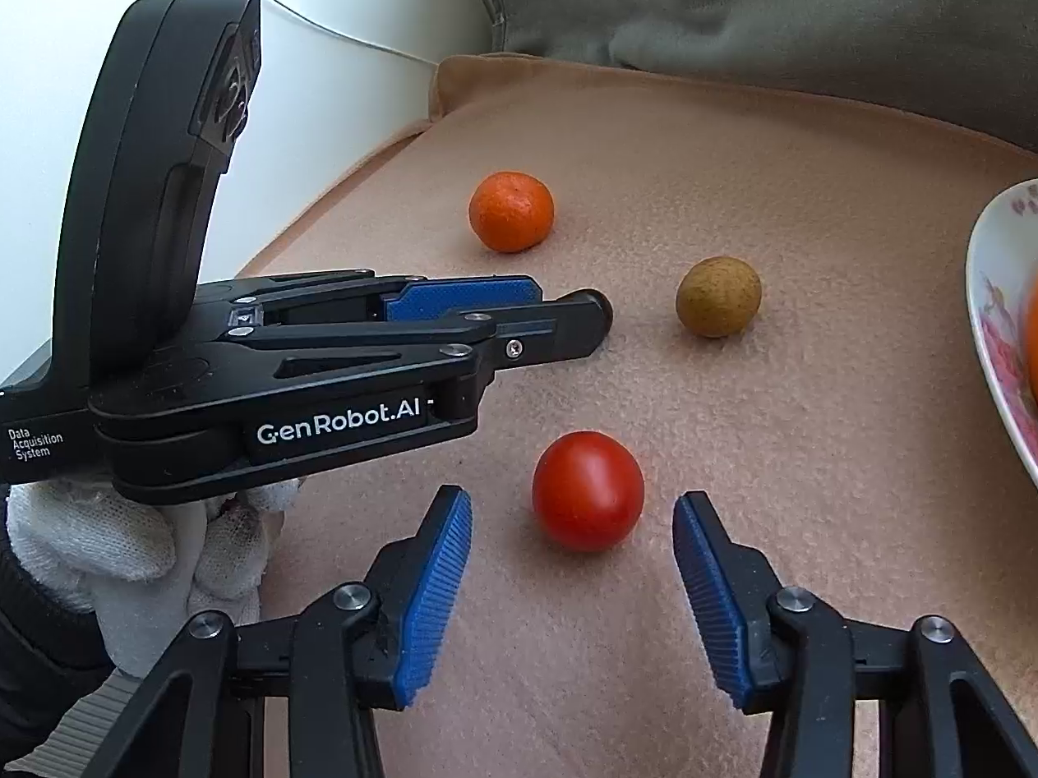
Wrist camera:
A gripper starting at the camera moves straight at a fixed speed. Which of the red cherry tomato at column 588, row 490 or the big mandarin at column 510, row 211 takes more time to reach?

the big mandarin

A robot must reject the incorrect claim about distance to the camera. Which does it reject: the big mandarin at column 510, row 211 is nearer or the red cherry tomato at column 588, row 490 is nearer?

the big mandarin is nearer

